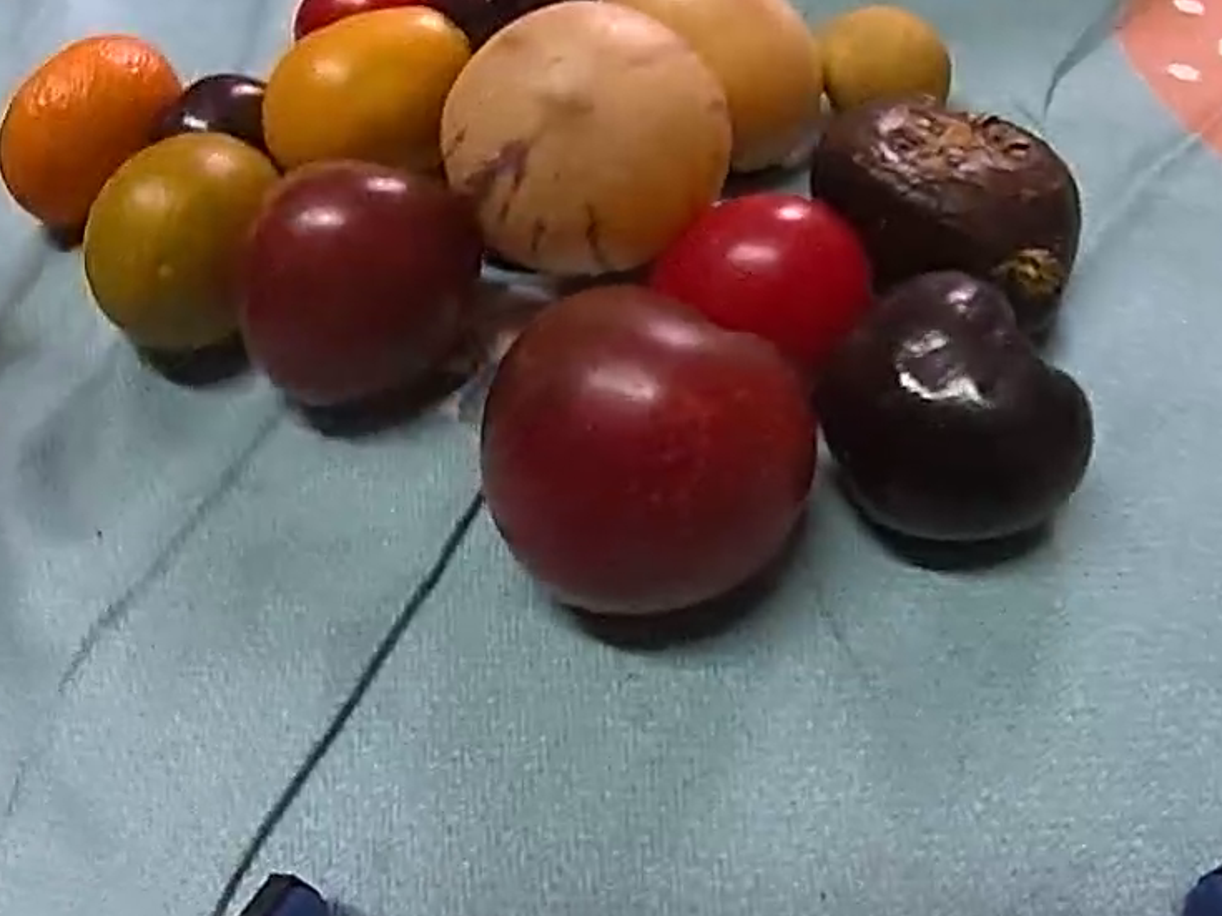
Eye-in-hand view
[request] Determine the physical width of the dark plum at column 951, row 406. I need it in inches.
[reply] 1.2 in
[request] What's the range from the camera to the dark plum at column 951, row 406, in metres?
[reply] 0.120 m
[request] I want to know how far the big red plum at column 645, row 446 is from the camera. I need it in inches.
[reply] 4.2 in
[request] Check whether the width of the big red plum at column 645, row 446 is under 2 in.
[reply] yep
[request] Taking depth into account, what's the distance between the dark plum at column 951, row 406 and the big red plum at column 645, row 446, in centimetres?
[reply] 3.8 cm
